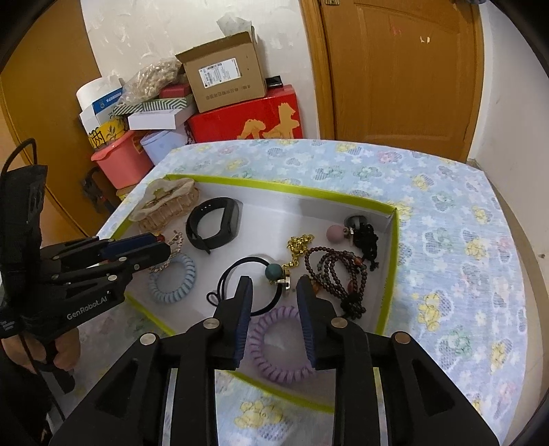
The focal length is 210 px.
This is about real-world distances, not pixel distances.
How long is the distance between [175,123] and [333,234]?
2.103 ft

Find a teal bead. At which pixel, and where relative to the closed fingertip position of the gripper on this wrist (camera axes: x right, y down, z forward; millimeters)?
[274,270], offset (0, -7, 23)

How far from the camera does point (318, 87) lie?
0.683 meters

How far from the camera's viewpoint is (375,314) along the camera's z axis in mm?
117

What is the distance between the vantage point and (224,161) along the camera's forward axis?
12.07 inches

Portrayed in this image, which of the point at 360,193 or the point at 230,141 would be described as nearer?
the point at 360,193

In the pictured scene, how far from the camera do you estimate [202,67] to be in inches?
20.05

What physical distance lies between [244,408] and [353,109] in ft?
3.093

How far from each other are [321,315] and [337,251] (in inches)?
3.28

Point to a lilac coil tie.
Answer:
[278,343]

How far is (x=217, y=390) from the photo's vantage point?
11.5 cm

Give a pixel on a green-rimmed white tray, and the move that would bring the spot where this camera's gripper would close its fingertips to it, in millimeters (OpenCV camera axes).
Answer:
[391,274], offset (74, -8, -11)

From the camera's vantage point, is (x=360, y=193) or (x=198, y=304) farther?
(x=360, y=193)

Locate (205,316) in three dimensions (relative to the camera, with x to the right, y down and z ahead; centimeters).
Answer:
(-5.5, 7.0, 15.4)

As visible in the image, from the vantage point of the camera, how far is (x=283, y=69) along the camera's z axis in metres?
0.647

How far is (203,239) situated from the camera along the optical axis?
0.184 m

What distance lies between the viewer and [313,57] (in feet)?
1.921

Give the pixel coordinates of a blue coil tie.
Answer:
(171, 278)

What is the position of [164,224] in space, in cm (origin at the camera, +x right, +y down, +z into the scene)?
(-13.0, -0.7, 22.9)

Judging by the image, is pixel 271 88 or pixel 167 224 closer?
pixel 167 224

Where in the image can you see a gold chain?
[298, 245]

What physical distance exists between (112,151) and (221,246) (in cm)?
74.5
